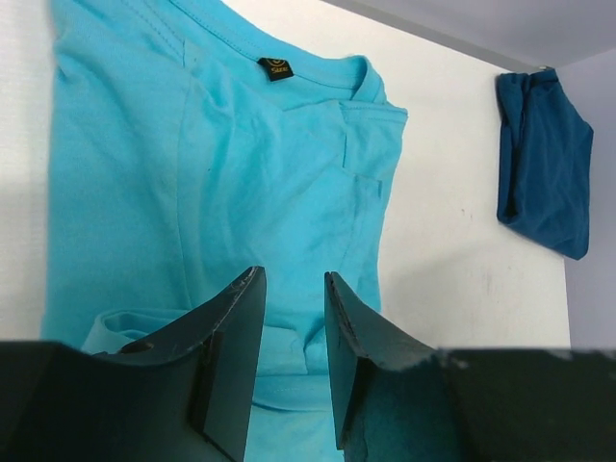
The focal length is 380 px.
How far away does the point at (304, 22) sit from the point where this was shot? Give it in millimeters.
266
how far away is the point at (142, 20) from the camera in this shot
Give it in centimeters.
19.4
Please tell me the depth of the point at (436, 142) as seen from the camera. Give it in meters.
0.362
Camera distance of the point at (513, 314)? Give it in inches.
17.8
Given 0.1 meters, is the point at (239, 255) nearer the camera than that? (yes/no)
no
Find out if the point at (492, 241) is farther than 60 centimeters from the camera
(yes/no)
no
